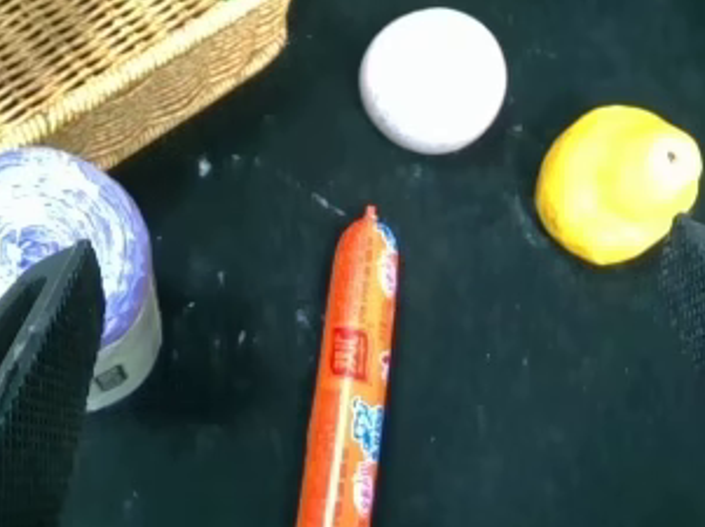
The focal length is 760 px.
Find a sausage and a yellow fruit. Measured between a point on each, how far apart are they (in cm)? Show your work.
Sausage: pixel (338, 497), depth ≈ 29.3 cm
Yellow fruit: pixel (619, 176), depth ≈ 32.2 cm
Gap across the image ≈ 17.6 cm
Depth gap = 32.2 - 29.3 = 2.9 cm
Total distance = √(gap across the image² + depth gap²) = √(17.6² + 2.9²) = 17.8 cm
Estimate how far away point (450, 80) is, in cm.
33.6
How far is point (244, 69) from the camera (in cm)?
35.3
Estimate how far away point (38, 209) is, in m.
0.207
